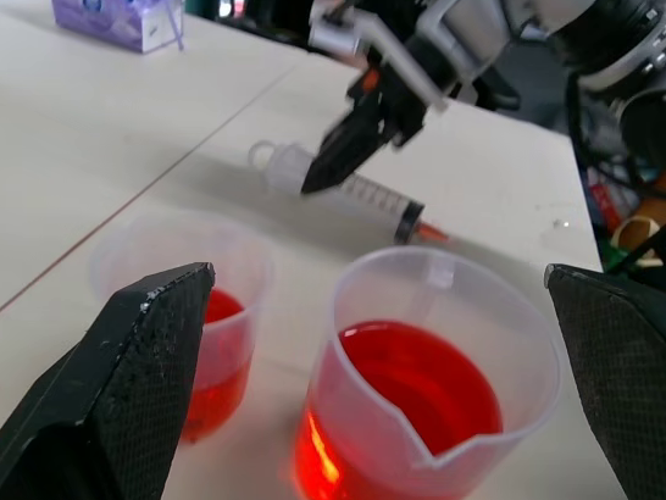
* **further back: point (76, 21) or point (589, 45):** point (76, 21)
* **further back: point (260, 398) or point (111, 494):** point (260, 398)
* **range to point (146, 428) (meters):** 0.068
* **camera depth of point (638, 303) (meters):** 0.073
* **depth of point (638, 309) (meters):** 0.072
* **point (638, 309) ↔ point (260, 398) distance (meters):** 0.219
